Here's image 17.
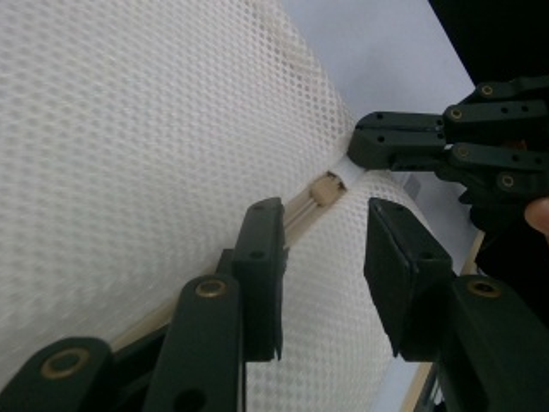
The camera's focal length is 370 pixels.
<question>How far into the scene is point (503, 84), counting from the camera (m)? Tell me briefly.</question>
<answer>About 0.177 metres.</answer>
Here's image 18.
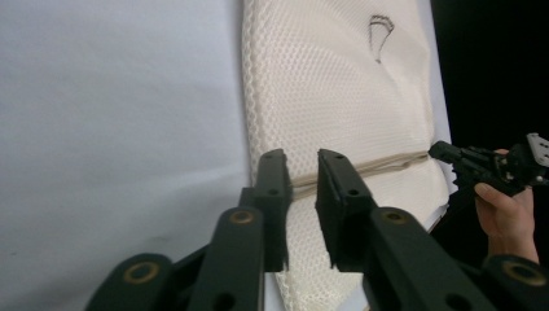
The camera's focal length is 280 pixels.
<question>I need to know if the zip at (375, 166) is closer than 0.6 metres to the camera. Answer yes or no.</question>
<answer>yes</answer>
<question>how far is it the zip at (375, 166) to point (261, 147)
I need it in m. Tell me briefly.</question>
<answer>Just about 0.162 metres.</answer>
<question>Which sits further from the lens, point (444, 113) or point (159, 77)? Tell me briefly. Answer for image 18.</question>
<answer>Point (444, 113) is further.</answer>
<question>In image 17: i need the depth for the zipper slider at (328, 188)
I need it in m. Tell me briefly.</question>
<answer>I'd estimate 0.164 metres.</answer>
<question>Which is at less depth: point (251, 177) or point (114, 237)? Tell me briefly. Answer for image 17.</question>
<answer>Point (114, 237) is in front.</answer>
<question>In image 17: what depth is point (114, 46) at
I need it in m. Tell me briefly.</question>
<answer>Depth: 0.128 metres.</answer>
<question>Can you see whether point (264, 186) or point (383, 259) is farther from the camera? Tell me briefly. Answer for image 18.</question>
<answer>That would be point (264, 186).</answer>
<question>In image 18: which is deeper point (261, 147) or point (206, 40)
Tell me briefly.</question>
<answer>My answer is point (261, 147).</answer>
